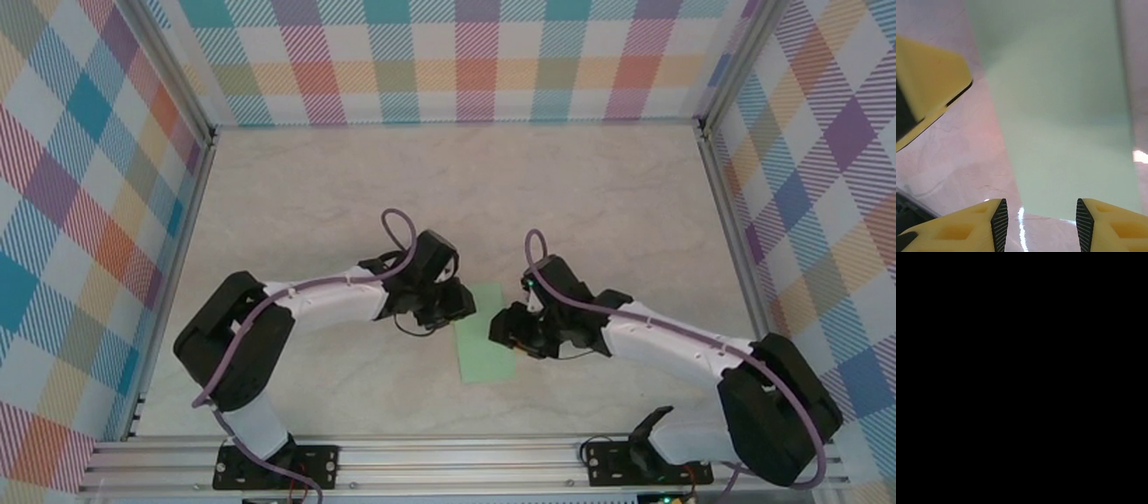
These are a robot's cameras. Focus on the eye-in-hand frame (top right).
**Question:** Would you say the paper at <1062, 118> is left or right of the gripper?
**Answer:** right

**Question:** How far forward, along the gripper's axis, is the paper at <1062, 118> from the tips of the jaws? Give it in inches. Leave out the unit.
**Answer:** 2.3

